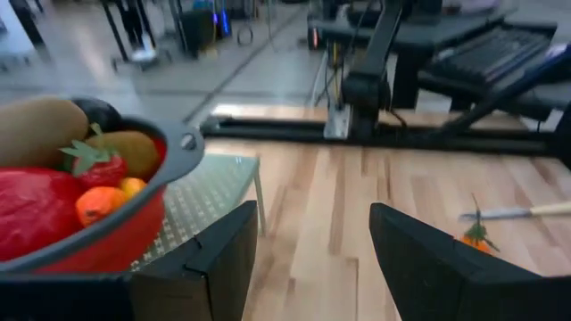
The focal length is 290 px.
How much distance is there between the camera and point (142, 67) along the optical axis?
374.7 centimetres

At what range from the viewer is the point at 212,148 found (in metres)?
0.640

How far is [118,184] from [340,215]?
1.084 ft

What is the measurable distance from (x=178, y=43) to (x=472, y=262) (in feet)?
14.985

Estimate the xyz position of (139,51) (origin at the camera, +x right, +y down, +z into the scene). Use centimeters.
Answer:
(-195.6, -147.4, 377.6)

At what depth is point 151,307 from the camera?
0.039m

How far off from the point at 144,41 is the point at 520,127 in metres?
4.249

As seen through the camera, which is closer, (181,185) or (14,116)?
(14,116)

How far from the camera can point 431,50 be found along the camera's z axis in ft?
2.387

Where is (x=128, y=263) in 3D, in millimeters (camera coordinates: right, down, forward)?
(-131, 82, 234)

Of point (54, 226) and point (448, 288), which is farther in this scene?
point (54, 226)

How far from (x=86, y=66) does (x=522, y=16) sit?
15.520 feet

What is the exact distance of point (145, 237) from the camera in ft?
0.790

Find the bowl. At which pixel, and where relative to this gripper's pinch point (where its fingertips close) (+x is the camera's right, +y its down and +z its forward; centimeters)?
[135,209], offset (-11.4, 1.3, 8.6)

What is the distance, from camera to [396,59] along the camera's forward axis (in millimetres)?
802

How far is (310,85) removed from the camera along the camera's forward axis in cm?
303.6

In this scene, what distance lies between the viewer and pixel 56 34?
4434mm

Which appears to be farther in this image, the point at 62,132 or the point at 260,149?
the point at 260,149
